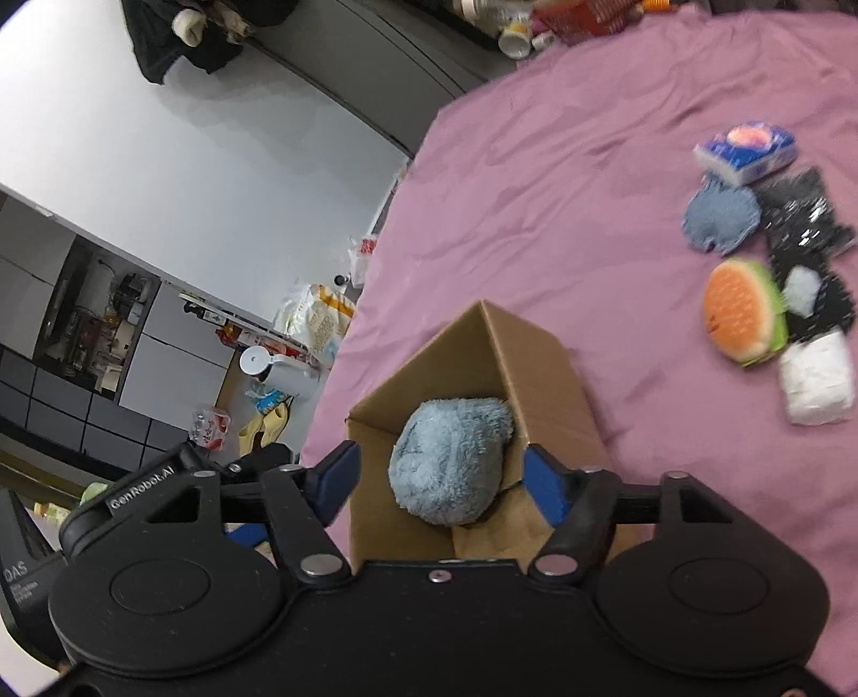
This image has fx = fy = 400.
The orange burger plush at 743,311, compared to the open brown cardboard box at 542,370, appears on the right side in the image.
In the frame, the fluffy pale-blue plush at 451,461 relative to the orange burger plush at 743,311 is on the left.
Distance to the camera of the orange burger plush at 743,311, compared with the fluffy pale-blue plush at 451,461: closer.
